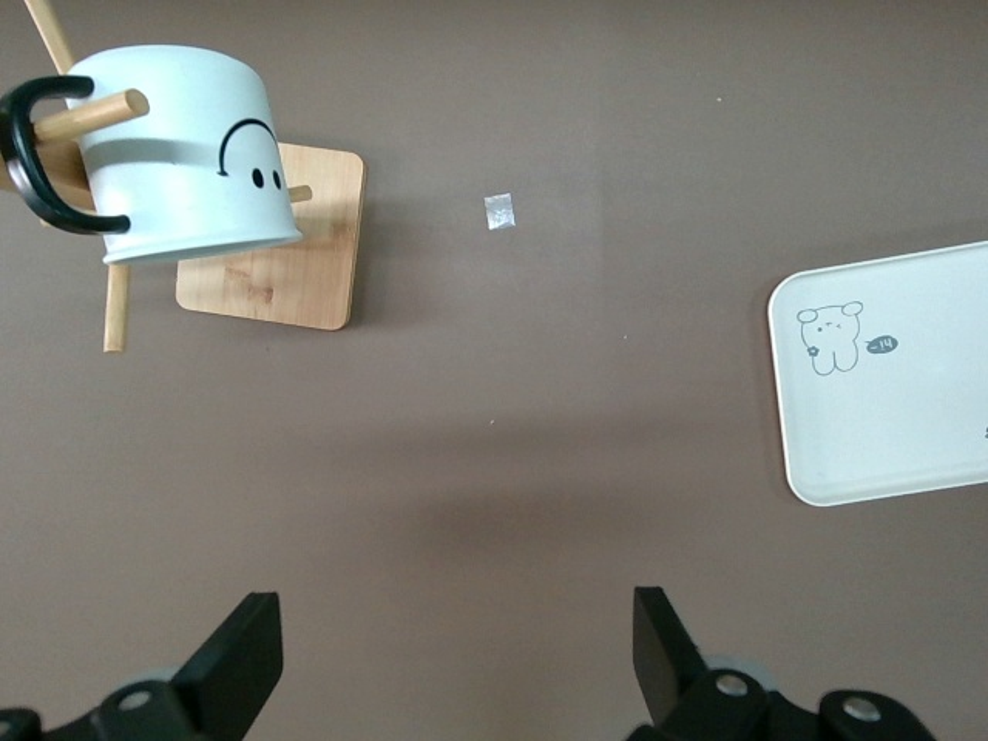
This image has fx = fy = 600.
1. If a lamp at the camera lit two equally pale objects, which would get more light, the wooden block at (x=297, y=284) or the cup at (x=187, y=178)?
the cup
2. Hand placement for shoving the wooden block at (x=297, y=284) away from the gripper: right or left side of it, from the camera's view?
right
